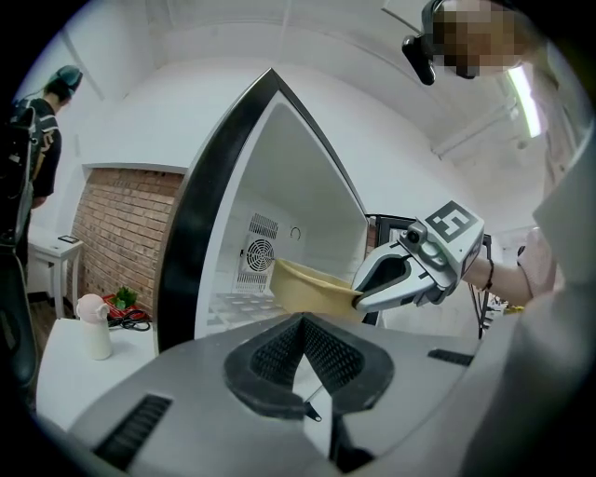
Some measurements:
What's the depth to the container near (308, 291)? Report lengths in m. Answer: 0.144 metres.
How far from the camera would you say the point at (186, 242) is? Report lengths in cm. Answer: 6.5 centimetres.
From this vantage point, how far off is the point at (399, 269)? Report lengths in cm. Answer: 18.2 centimetres.
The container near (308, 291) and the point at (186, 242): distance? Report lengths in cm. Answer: 12.0 centimetres.
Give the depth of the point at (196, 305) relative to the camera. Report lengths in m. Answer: 0.068 metres.
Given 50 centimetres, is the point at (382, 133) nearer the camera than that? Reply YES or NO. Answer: NO.
